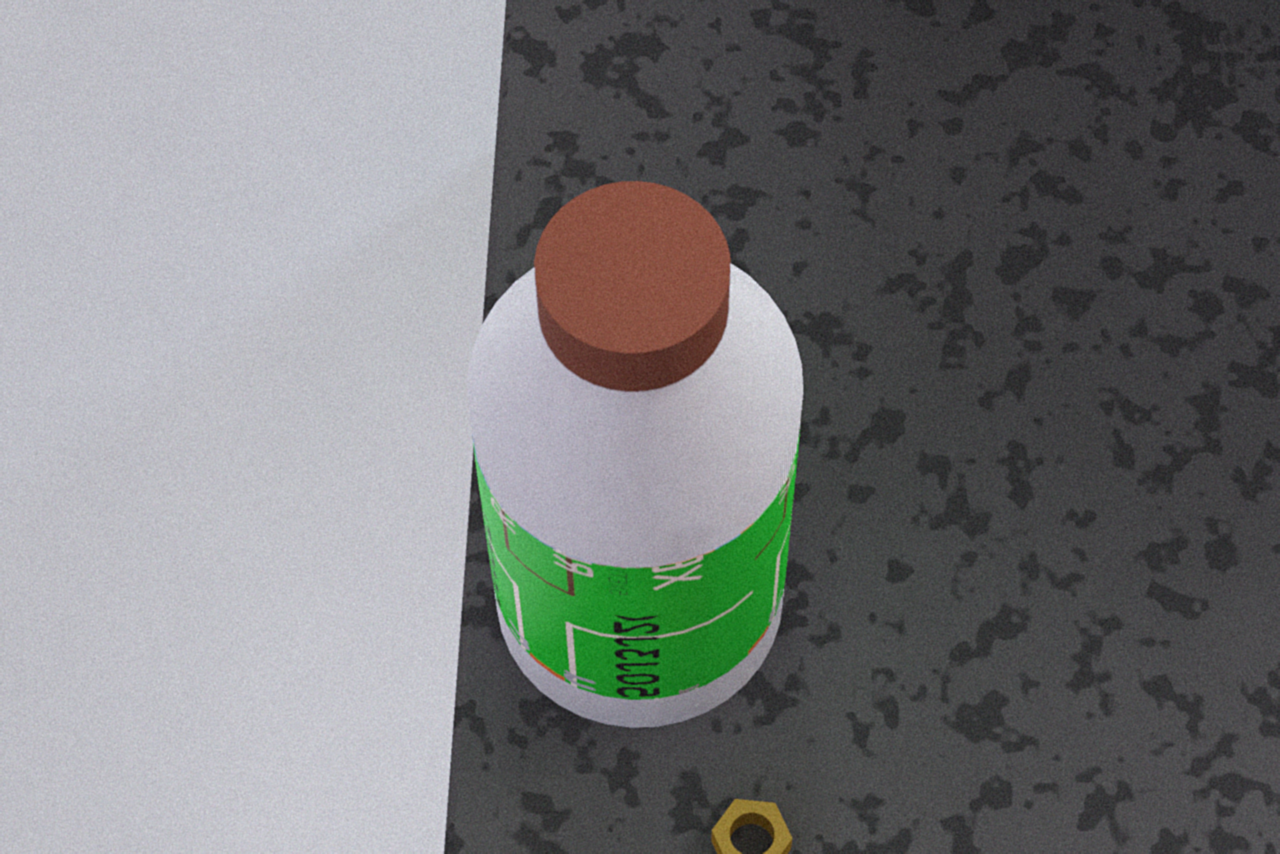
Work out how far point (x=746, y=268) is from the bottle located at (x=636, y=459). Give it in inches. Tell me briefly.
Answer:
Around 5.5 in, point to point.
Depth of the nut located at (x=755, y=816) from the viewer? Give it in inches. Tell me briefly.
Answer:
Depth: 20.5 in.
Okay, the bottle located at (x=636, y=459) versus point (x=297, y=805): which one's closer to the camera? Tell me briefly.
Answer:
The nearer one is the bottle located at (x=636, y=459).
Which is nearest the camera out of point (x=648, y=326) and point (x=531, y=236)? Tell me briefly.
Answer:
Point (x=648, y=326) is closest.
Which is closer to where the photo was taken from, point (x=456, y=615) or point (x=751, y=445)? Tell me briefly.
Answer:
Point (x=751, y=445) is closer to the camera.
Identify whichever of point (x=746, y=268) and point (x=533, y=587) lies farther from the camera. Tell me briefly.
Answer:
I think point (x=746, y=268).
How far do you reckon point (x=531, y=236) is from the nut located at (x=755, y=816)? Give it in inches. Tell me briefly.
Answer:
It's about 5.3 in.
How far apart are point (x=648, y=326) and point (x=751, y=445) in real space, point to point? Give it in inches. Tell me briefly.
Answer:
Around 1.4 in, point to point.
